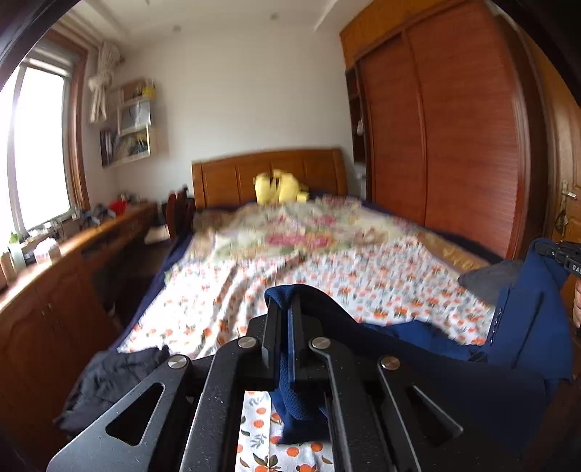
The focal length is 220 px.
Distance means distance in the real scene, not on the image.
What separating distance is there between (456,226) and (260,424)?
1.256m

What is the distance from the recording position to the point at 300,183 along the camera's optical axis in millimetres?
2042

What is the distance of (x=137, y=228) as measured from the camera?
1.439 meters

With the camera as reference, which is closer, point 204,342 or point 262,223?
point 204,342

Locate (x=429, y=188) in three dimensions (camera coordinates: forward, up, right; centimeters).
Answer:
(113.6, 34.0, 88.4)

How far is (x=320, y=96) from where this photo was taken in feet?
6.098

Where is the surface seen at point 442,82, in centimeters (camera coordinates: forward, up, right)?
(74.2, 88.0, 85.8)

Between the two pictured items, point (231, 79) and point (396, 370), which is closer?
point (396, 370)

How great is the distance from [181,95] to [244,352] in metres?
2.310

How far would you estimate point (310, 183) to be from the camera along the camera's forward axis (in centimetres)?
207.1

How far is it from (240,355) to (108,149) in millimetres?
2316

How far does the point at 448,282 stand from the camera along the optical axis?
63.5cm

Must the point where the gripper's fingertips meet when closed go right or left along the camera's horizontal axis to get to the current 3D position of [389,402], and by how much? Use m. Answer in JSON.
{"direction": "right", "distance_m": 0.032}

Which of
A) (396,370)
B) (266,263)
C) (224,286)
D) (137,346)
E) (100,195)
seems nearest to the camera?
(396,370)

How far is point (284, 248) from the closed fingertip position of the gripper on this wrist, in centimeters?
95.8

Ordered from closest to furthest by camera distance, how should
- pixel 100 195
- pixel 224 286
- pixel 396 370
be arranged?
pixel 396 370 → pixel 224 286 → pixel 100 195

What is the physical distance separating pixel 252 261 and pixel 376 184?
4.404ft

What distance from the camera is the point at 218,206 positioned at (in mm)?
1839

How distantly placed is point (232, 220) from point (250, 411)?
4.548 feet

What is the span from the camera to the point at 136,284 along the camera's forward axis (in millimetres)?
1082

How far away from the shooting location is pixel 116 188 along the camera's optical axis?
171.9 centimetres

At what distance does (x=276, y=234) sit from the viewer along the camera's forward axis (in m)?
1.302

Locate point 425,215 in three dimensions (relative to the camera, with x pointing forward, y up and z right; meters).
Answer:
(1.218, 0.182, 0.891)

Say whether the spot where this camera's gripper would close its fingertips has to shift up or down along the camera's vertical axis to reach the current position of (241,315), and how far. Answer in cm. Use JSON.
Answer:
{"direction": "down", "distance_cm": 17.6}

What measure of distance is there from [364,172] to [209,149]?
4.988ft

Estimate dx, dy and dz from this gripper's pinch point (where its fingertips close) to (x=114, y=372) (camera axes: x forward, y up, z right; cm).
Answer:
(19.8, -25.4, -38.2)

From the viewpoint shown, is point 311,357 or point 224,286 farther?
point 224,286
